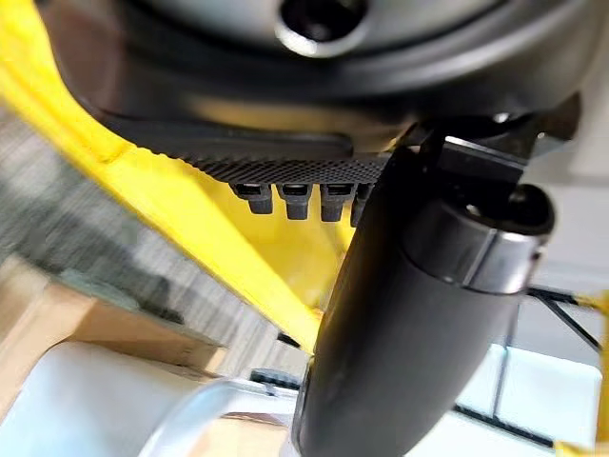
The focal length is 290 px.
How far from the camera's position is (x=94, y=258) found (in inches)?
22.00

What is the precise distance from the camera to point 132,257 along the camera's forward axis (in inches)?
24.29

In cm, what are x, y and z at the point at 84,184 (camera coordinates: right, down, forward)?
(-42.4, -10.2, 52.3)

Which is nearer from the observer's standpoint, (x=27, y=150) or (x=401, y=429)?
(x=401, y=429)

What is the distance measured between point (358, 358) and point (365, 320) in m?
0.012

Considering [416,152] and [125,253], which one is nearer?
[416,152]

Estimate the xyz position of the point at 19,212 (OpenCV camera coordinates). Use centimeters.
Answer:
(-47.8, -4.4, 45.7)

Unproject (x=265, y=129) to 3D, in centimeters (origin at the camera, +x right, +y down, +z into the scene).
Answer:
(-1.0, -2.2, 5.7)

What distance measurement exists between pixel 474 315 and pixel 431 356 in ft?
0.047

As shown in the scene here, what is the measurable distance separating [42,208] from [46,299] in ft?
0.659

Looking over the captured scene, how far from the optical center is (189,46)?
44 mm

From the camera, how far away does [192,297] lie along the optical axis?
29.95 inches

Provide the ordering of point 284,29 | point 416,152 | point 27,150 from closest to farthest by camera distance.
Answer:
1. point 284,29
2. point 416,152
3. point 27,150

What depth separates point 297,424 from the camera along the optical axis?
10.1cm

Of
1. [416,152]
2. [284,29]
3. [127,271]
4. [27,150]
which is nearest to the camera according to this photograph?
[284,29]

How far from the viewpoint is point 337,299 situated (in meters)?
0.081

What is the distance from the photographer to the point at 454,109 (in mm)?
50

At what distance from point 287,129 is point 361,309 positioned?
1.78 inches

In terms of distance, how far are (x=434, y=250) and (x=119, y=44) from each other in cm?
6.5

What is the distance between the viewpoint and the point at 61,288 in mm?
384

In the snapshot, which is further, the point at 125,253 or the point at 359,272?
the point at 125,253

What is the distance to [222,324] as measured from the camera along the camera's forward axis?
861 millimetres

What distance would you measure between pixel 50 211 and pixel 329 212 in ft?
1.854
